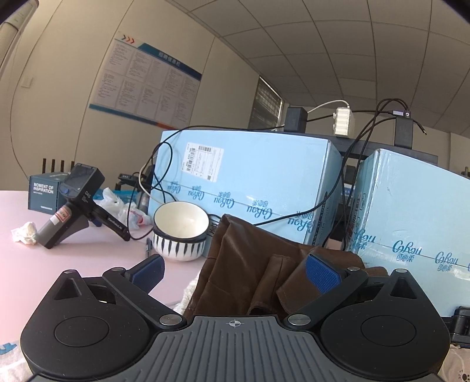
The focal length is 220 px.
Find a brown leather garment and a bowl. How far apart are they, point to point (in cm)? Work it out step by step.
Brown leather garment: pixel (253, 271), depth ≈ 21.2 cm
Bowl: pixel (180, 223), depth ≈ 42.7 cm
Offset across the image ≈ 13.1 cm
Depth offset = 42.7 - 21.2 = 21.5 cm
Straight-line distance = √(offset across the image² + depth offset²) = √(13.1² + 21.5²) = 25.2 cm
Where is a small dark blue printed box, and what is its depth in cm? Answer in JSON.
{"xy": [46, 198], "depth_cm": 41.4}
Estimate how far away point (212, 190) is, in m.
0.46
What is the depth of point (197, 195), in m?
0.49
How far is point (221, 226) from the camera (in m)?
0.25
